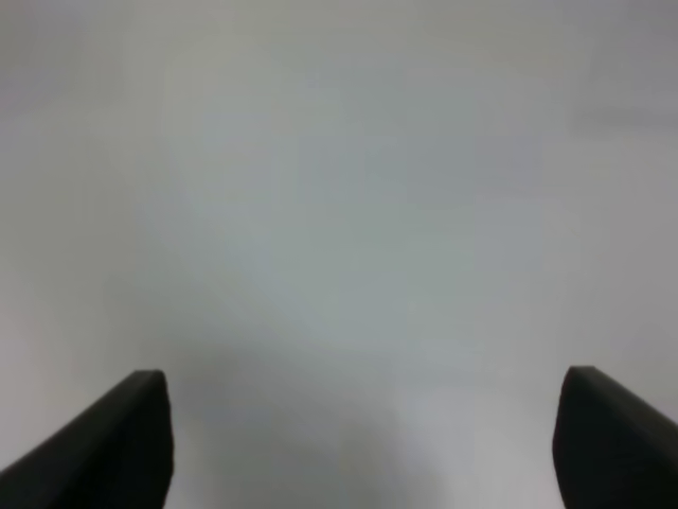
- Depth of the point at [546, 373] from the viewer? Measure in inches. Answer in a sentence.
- Measured from the camera, the point at [546, 373] is 11.7 inches away.
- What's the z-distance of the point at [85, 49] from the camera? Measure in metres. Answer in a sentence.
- In camera coordinates, the point at [85, 49] has a depth of 0.287 metres.
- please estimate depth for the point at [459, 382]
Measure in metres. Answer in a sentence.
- The point at [459, 382] lies at roughly 0.305 metres from the camera.
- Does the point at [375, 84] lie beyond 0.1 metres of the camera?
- Yes.
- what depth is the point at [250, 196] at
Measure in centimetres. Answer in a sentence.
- Looking through the camera, the point at [250, 196] is about 29.4 centimetres away.
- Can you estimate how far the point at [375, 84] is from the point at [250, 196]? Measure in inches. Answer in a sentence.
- Taking depth into account, the point at [250, 196] and the point at [375, 84] are 3.0 inches apart.
